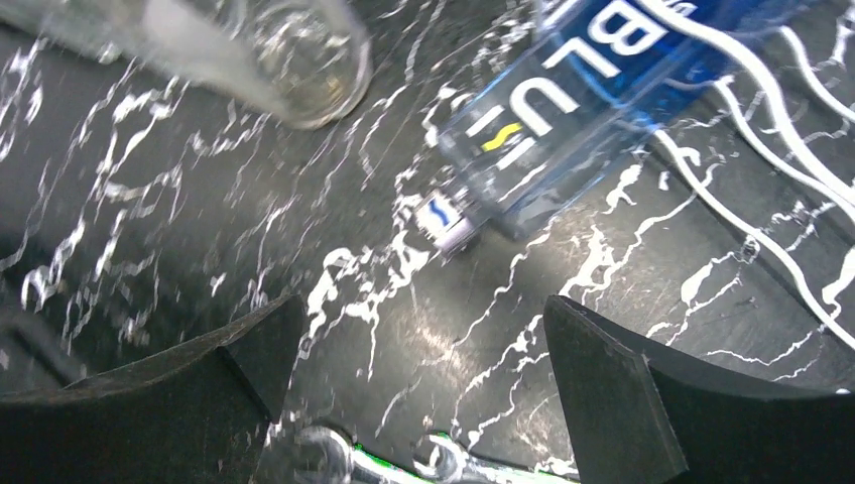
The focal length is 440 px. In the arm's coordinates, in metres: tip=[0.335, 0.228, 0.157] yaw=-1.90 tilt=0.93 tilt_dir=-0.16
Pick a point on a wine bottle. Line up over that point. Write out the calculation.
Wine bottle: pixel (596, 82)
Where the gripper would land: (468, 284)
Gap right in the image ≈ 0.069 m
Gap up in the image ≈ 0.095 m
Image right, in the arm's axes = (cos(yaw), sin(yaw)) = (cos(-1.90), sin(-1.90)) = (-0.323, -0.946)
Image up, in the arm's axes = (-sin(yaw), cos(yaw)) = (0.946, -0.323)
Move = gap right * image right + gap up * image up = 0.069 * (-0.323, -0.946) + 0.095 * (0.946, -0.323) = (0.068, -0.096) m
New position = tip + move = (0.335, 0.228) + (0.068, -0.096) = (0.403, 0.132) m
Distance to move = sqrt(0.068^2 + (-0.096)^2) = 0.118 m
Lined up to begin with (within 0.02 m)? 0.118 >= 0.02, so no
